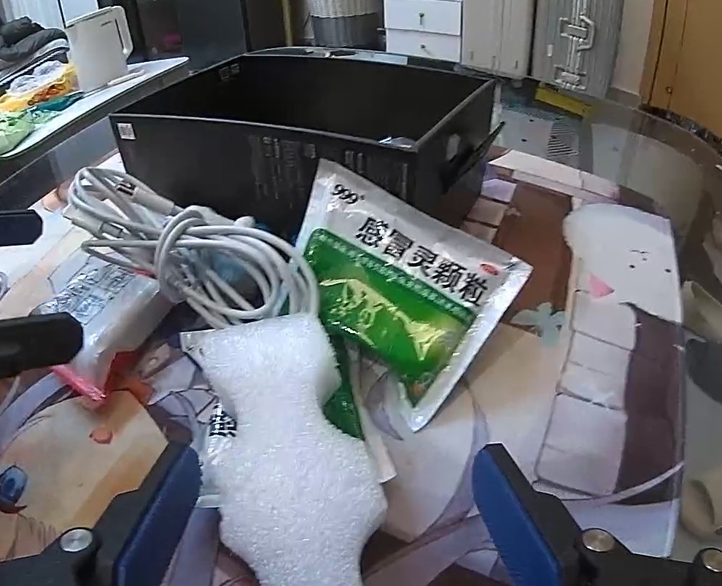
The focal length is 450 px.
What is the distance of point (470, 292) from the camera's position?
0.499ft

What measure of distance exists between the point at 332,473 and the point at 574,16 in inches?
74.25

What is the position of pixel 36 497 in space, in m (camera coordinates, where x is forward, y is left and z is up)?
(0.121, 0.120, -0.073)

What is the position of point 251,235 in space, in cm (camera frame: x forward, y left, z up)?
(14.9, 3.7, 2.0)

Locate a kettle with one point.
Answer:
(99, 44)

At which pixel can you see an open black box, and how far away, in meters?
(307, 139), 0.157 meters

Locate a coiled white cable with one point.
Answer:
(205, 256)

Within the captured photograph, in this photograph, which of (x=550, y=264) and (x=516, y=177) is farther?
(x=516, y=177)

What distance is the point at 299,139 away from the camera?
15.8 cm

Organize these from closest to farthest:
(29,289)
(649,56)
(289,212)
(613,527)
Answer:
(613,527), (289,212), (29,289), (649,56)

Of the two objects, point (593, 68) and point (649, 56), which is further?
point (649, 56)

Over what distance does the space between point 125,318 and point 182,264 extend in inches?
1.32

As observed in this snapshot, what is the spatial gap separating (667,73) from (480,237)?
7.603 ft

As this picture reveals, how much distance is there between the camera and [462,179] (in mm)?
205

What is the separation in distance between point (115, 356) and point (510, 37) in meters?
1.913

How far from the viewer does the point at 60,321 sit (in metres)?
0.121

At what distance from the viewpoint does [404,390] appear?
0.160 meters

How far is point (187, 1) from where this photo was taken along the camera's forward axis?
1975 mm

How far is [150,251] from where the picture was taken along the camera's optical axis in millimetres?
155

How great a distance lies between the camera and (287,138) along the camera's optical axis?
160mm
